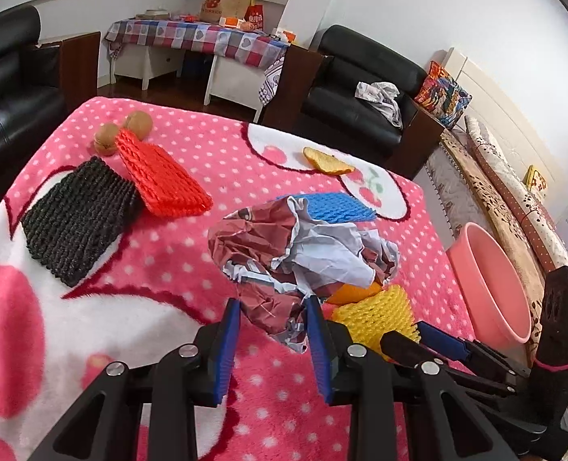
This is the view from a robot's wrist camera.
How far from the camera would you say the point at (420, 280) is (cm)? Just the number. 23.9
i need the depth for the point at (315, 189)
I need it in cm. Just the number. 27.0
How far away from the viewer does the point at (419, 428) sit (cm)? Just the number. 4.8
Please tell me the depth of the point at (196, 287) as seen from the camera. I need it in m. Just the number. 0.154
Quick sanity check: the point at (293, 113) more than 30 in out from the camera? Yep
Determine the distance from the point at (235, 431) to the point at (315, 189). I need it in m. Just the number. 0.237
